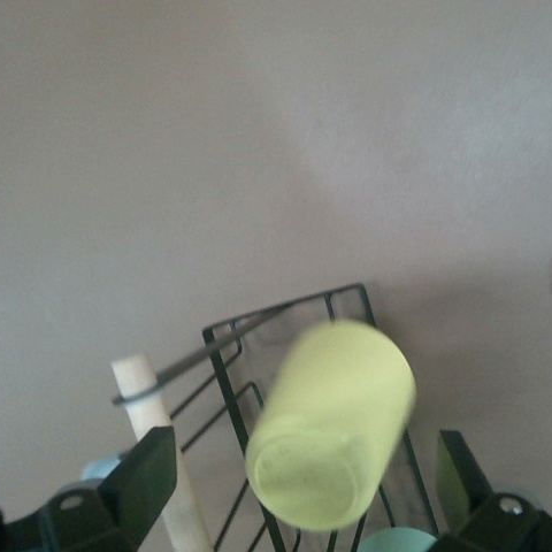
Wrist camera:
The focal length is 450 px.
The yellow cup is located 2.3 cm from the end effector's fingertips.
